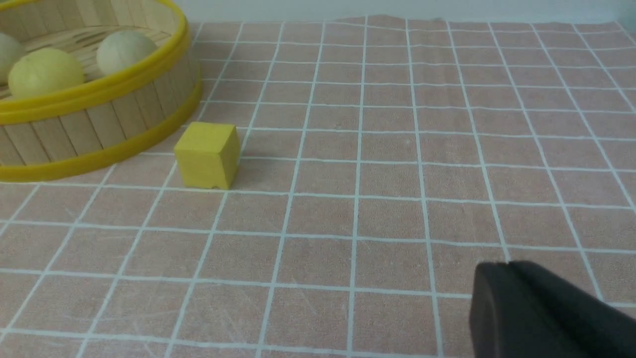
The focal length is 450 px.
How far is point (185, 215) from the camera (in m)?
0.32
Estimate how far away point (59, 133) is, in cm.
32.8
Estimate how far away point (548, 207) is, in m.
0.31
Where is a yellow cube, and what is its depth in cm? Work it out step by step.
Location: (207, 155)
Edges: (204, 188), (209, 123)
Size in the image = √((209 − 204)² + (188 − 123)²) = 65 px
True size ≈ 4.9 cm
Distance = focal length × true size / size in the image = 450 × 4.9 / 65 = 33.9 cm
